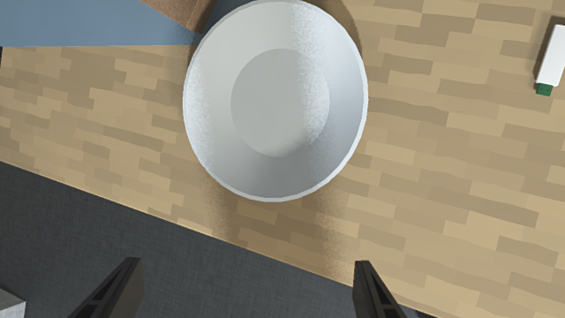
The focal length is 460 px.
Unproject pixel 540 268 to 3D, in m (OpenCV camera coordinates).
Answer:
(0.165, 0.070, 0.290)

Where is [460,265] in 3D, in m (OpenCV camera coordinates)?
(0.121, 0.072, 0.309)

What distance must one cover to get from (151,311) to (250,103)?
4.046 ft

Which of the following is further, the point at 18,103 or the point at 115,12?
the point at 18,103

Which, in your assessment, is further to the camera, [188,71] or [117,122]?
[117,122]

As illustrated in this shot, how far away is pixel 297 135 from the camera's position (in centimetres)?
34.6

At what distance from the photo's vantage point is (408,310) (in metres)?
1.11

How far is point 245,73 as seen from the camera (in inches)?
14.20

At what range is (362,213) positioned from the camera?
334 millimetres

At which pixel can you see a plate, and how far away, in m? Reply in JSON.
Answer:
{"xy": [274, 100], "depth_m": 0.352}

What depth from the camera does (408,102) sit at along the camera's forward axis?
318 millimetres

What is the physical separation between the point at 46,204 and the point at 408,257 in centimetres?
154.4

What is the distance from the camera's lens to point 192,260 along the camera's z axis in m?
1.35

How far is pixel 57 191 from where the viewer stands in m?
1.55

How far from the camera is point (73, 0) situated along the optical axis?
1.420 ft

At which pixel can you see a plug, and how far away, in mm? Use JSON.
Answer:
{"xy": [552, 62], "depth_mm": 278}

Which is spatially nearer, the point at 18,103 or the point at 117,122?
the point at 117,122

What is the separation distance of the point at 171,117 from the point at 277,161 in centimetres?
10.9

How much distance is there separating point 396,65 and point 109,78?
0.856ft
